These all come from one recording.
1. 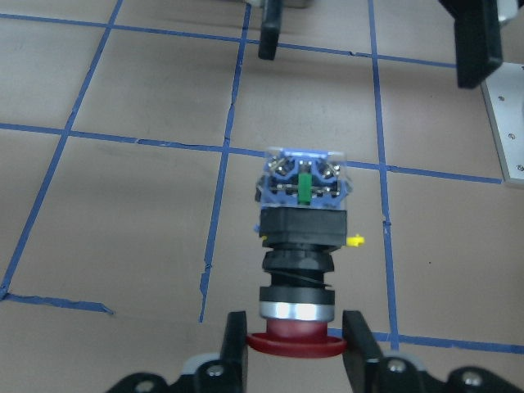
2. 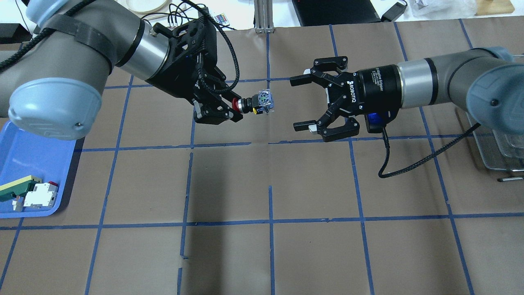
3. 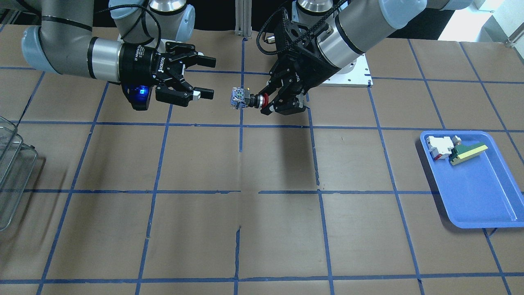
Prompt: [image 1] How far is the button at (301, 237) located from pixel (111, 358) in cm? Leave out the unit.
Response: 38.8

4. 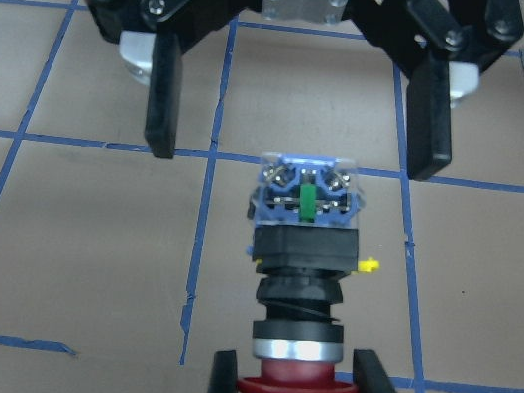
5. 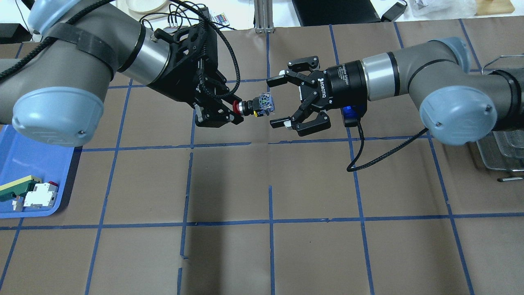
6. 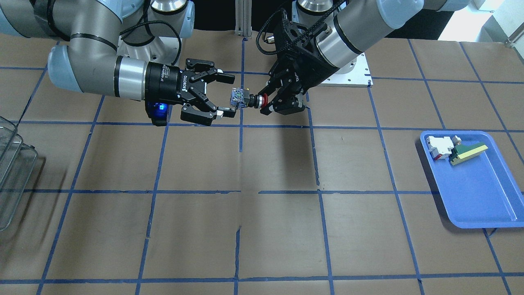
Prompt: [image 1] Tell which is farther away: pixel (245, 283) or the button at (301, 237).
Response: pixel (245, 283)

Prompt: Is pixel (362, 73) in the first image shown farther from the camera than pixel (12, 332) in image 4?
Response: Yes

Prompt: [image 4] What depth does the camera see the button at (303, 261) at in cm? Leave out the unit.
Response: 13.5

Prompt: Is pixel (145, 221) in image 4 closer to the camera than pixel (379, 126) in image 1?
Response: Yes

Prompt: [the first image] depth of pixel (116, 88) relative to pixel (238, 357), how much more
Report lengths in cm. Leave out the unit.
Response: 49.1

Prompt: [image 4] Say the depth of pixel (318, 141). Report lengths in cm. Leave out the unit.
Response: 59.2

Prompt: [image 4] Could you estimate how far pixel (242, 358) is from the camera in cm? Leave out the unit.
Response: 45.4

